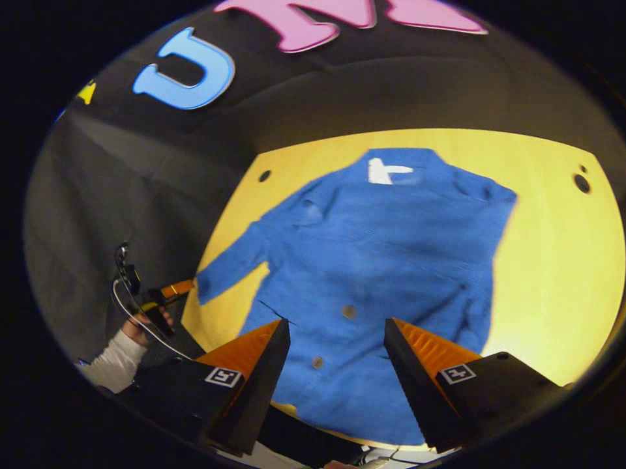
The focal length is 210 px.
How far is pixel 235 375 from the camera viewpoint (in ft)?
0.211

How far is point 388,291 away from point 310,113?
48.2 cm

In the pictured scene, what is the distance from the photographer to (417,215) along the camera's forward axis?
30.4cm

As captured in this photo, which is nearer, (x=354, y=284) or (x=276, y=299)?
(x=354, y=284)

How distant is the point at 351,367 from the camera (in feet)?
0.836

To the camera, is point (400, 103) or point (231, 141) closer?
point (400, 103)

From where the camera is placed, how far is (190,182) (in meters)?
0.710

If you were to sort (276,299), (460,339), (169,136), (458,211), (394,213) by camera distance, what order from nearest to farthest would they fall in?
(460,339)
(458,211)
(394,213)
(276,299)
(169,136)

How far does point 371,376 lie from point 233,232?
564 millimetres

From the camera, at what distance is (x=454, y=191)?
27.7 cm

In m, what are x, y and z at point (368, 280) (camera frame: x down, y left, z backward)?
(0.081, -0.087, -0.311)

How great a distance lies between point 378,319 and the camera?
27.5 centimetres

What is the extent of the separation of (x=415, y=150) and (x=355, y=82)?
0.201 m

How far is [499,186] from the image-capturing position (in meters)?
0.229

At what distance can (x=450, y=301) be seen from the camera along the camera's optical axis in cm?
22.8

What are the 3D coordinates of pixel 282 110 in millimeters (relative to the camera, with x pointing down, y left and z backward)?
(-356, 81, -439)

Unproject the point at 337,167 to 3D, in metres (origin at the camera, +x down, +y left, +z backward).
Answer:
(-0.185, -0.058, -0.480)

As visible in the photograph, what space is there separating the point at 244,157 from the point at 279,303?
25.54 inches

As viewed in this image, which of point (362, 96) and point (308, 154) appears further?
point (308, 154)

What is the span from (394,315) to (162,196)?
0.899m

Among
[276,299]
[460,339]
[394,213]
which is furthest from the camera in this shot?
[276,299]

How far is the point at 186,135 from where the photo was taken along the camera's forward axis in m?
0.546

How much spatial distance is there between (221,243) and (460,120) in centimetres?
77.2
